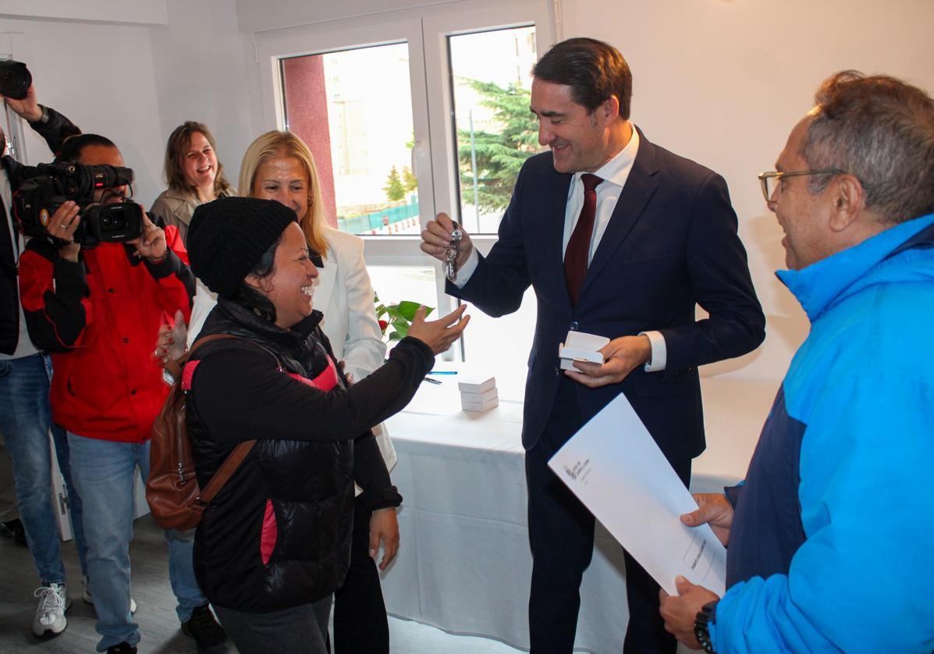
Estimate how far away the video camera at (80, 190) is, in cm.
229.9
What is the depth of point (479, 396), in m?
2.996
